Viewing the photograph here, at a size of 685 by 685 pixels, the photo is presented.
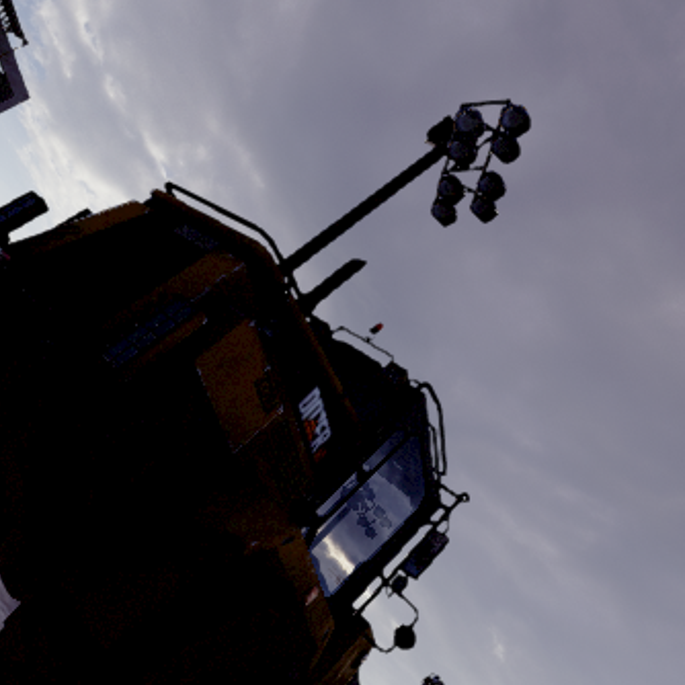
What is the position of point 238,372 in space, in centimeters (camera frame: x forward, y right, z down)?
(369, -59, 15)

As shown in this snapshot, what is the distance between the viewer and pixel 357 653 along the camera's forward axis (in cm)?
694

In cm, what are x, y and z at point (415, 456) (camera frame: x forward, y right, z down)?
(681, 70, 110)

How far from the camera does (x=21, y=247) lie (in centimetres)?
407

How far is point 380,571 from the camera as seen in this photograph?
6822mm

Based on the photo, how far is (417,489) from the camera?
7.28 metres

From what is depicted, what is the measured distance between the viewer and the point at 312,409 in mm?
5071

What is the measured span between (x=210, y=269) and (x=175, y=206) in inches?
33.7

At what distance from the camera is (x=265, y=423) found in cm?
409

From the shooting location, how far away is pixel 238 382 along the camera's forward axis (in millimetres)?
3730

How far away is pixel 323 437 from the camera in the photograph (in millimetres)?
5356

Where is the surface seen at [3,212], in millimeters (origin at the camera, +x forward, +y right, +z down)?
(4108, -2262, -874)

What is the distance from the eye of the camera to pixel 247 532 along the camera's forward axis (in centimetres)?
354
